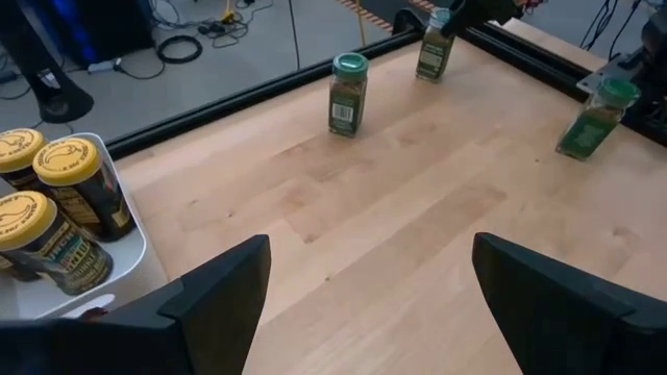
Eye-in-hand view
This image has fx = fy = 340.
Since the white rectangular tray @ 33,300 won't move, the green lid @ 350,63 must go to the left in the image to meet it.
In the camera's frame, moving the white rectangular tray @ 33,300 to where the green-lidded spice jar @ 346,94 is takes 30.5 cm to the right, 23.1 cm up and 11.6 cm forward.
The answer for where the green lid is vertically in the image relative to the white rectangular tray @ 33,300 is up.
